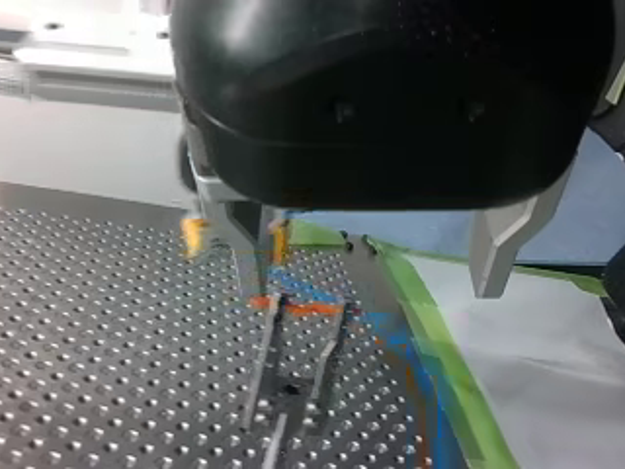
The camera sees point 227,280 at a depth of 55 centimetres.
From the camera's viewpoint, the closer of point 594,358 and point 385,344 is point 385,344.
Looking through the camera, point 442,319 is about 58 centimetres away.
Along the camera's viewing axis, point 61,247 is 54 centimetres out.
